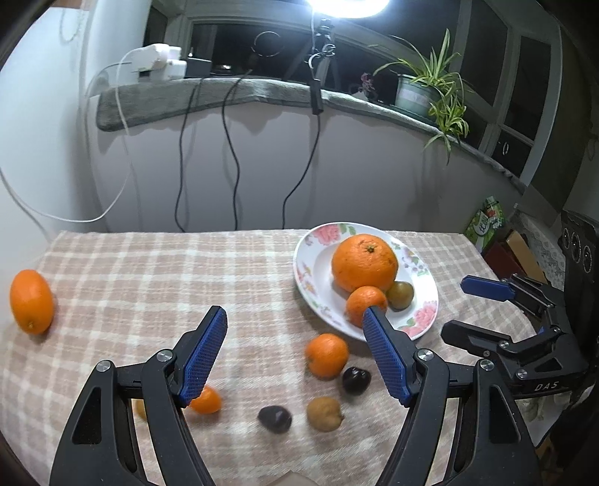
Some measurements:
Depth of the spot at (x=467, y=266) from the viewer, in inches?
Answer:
Approximately 13.7in.
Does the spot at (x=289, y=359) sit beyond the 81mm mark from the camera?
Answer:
Yes.
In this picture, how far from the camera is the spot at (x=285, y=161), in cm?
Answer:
Approximately 43.5cm.
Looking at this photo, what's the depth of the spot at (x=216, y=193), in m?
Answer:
Approximately 0.446m.
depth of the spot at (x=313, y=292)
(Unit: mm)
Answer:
Approximately 218mm.
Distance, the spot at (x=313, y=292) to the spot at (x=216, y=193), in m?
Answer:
Approximately 0.328m.
